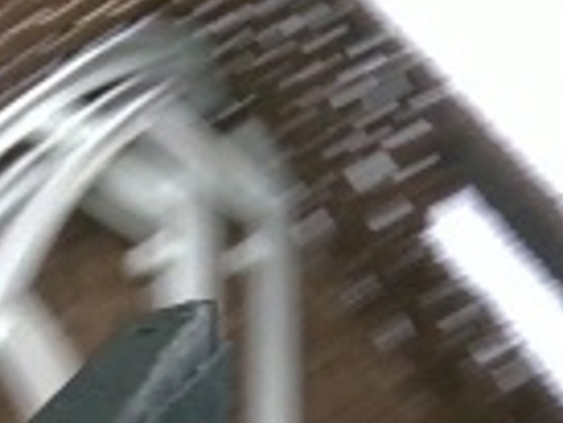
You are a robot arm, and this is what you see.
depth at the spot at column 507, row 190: 210 mm
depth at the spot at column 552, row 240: 202 mm
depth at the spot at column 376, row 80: 243 mm
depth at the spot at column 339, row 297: 310 mm
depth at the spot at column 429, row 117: 228 mm
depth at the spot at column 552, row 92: 407 mm
